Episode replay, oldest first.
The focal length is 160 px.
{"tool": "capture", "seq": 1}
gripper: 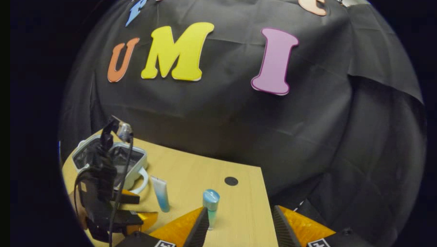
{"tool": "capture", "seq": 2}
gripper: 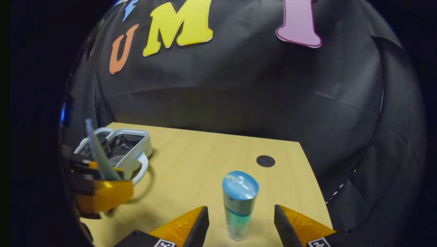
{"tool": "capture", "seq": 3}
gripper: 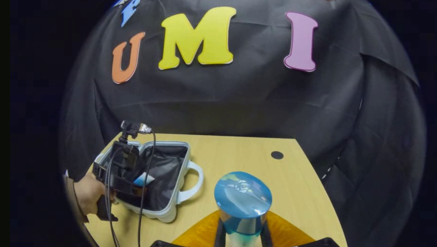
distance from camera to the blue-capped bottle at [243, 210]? 7.4 centimetres.
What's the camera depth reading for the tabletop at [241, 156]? 62.7 centimetres.
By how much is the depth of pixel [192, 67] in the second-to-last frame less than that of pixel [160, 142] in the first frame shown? 22.3 centimetres.
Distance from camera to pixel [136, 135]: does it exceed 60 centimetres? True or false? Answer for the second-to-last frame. False.
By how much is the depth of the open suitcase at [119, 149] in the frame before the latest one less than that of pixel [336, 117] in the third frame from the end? 15.0 centimetres.
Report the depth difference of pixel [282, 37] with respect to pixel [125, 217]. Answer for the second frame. 19.7 centimetres.
